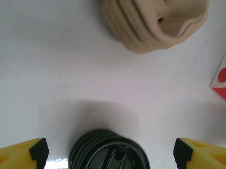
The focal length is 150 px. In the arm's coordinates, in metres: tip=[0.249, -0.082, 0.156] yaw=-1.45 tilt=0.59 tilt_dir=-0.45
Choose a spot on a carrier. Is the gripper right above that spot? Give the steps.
Carrier: pixel (152, 22)
Where the gripper would land: (79, 116)
Offset right in the image ≈ 0.062 m
Offset up in the image ≈ 0.105 m
Image right, in the arm's axes = (cos(yaw), sin(yaw)) = (cos(-1.45), sin(-1.45)) = (0.121, -0.993)
Image up, in the arm's axes = (-sin(yaw), cos(yaw)) = (0.993, 0.121)
Move = offset right × image right + offset up × image up = 0.062 × (0.121, -0.993) + 0.105 × (0.993, 0.121) = (0.112, -0.049) m
Target = tip + move = (0.249, -0.082) + (0.112, -0.049) = (0.361, -0.131) m
Length of the move = √(0.112² + (-0.049)²) = 0.122 m
Lined up (within 0.02 m)? 0.122 ≥ 0.02, so no
